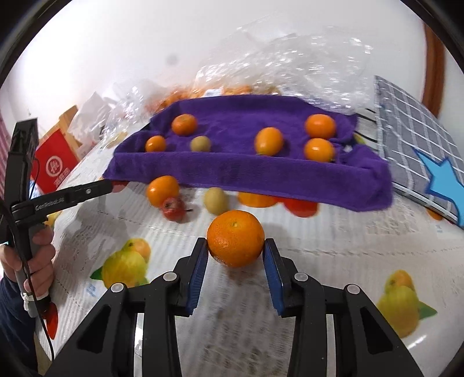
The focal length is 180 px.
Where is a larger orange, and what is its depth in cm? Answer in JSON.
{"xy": [235, 233], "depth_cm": 10.7}
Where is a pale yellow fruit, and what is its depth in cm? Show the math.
Position in the image: (216, 199)
Edges: (205, 206), (227, 195)
Size in the image = sqrt((227 - 205)^2 + (206 - 195)^2) = 25 px
Actual size: about 2.2 cm
Distance from the camera = focal length * actual size / size in the image = 180 * 2.2 / 25 = 15.8 cm
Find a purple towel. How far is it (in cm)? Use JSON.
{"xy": [356, 182], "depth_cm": 13.6}
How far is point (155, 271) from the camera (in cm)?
13.2
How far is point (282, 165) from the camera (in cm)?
15.4
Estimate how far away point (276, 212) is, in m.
0.162
